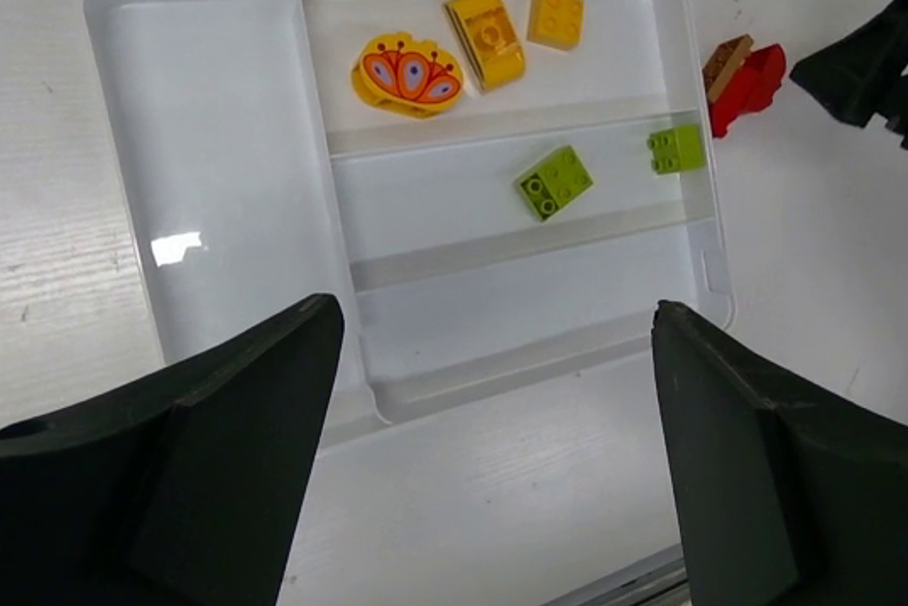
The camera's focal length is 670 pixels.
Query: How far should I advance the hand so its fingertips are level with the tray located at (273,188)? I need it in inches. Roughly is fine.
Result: Approx. 7 in
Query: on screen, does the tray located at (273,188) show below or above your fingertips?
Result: Above
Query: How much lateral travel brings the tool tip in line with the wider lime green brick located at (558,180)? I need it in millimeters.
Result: 33 mm to the right
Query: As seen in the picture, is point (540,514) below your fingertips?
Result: Yes
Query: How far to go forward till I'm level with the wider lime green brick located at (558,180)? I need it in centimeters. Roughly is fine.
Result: Approx. 23 cm
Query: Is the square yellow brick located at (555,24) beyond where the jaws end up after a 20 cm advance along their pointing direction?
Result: Yes
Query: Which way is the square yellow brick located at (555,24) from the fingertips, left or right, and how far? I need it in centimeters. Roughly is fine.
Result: 3 cm to the right
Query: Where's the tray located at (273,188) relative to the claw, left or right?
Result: Left
